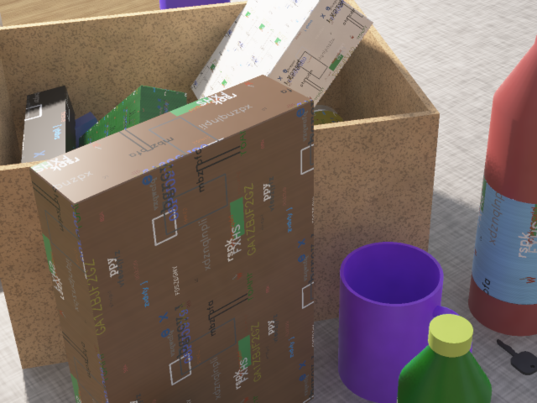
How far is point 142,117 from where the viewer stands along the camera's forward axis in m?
0.842

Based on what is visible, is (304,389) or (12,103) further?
(12,103)

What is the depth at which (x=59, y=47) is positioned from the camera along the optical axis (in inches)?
40.44

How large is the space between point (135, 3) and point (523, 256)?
337.9 cm

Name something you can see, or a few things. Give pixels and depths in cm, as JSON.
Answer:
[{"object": "key", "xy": [521, 359], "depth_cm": 87.5}, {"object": "mug", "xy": [385, 327], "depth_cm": 78.7}]

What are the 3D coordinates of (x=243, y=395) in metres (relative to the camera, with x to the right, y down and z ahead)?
(-0.020, 0.160, 0.772)

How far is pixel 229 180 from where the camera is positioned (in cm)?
65.1

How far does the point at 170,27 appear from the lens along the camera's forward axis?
1041mm

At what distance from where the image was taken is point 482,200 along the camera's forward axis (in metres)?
0.866

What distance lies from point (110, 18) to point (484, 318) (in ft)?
1.668

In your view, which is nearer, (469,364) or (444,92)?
(469,364)

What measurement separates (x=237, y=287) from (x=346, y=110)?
18.01 inches

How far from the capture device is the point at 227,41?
3.394 ft

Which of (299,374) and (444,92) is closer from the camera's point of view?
(299,374)

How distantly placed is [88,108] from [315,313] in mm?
366

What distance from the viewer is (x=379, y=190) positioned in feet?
2.816

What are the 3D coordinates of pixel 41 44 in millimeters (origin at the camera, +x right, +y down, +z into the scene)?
(-248, -171, 1021)

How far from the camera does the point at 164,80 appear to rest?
3.527 ft
